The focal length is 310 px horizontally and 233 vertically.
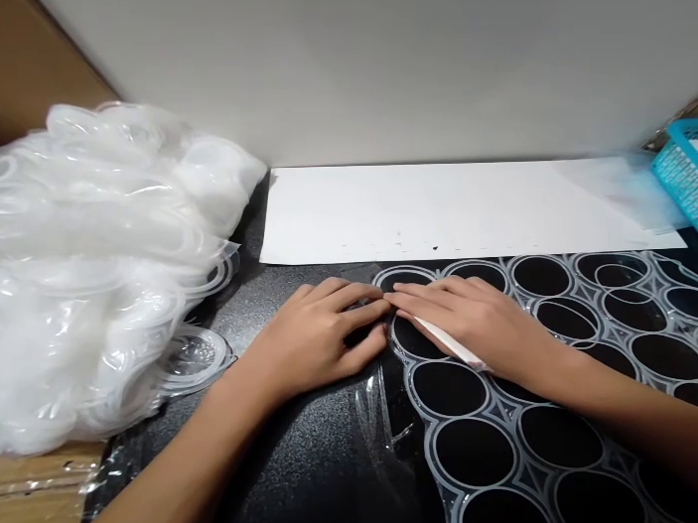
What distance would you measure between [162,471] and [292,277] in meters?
0.214

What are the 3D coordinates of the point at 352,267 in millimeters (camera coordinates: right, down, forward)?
(5, 10, 330)

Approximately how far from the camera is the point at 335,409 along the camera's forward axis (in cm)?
24.6

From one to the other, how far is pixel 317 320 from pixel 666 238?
1.370 feet

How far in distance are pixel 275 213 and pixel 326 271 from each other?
12.0 cm

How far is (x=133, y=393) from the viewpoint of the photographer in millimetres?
254

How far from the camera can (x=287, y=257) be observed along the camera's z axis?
1.107 feet

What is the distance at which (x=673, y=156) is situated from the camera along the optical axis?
35.1cm

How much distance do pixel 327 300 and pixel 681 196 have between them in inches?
17.53

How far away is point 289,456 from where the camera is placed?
22.9 centimetres

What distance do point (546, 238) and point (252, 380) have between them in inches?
13.90

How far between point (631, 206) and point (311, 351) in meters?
0.444

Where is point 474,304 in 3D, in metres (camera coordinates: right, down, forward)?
(0.098, 0.044, 0.228)

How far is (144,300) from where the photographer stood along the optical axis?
26.7 cm

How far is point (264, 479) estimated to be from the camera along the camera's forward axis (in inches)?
8.73

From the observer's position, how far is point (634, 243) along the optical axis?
328mm

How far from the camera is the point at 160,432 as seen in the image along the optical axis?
0.251 m

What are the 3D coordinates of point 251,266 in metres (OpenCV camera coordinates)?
(-0.100, 0.009, 0.337)
